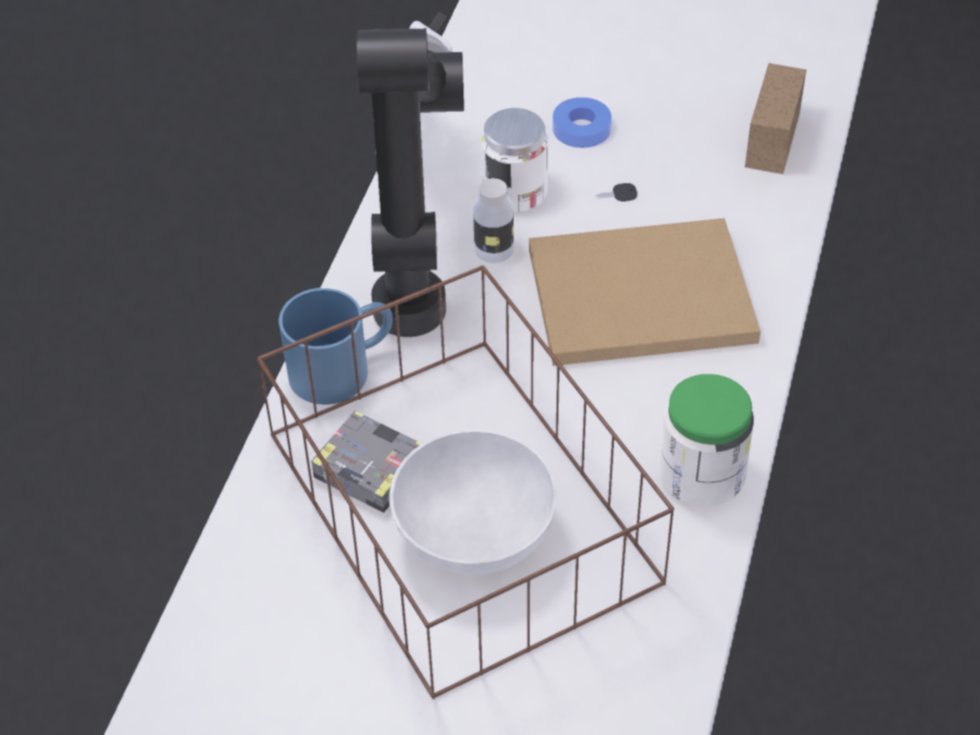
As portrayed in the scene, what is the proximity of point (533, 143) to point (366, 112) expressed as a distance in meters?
1.169

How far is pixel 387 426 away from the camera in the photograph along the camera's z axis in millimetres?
1737

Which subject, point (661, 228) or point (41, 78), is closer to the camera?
point (661, 228)

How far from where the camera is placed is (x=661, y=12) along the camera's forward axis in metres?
2.215

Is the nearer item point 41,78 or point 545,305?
point 545,305

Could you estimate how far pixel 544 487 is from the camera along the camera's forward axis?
1.667m

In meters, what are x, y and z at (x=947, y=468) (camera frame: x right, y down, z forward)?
(0.658, 0.145, 2.494)

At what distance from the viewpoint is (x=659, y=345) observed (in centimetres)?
182.0

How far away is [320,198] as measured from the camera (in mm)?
2886

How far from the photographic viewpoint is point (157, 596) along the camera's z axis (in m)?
2.370

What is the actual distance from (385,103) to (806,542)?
104.4 cm

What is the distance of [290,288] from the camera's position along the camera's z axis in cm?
275.0

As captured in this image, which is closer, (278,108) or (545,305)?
(545,305)

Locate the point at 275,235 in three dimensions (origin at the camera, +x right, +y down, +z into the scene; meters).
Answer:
(-0.350, -0.215, 2.829)

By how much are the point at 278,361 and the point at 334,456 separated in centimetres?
95.7

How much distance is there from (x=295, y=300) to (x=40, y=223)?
48.03 inches

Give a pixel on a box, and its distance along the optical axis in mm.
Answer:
[365,458], 1710 mm

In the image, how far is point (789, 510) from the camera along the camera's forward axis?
8.036 ft
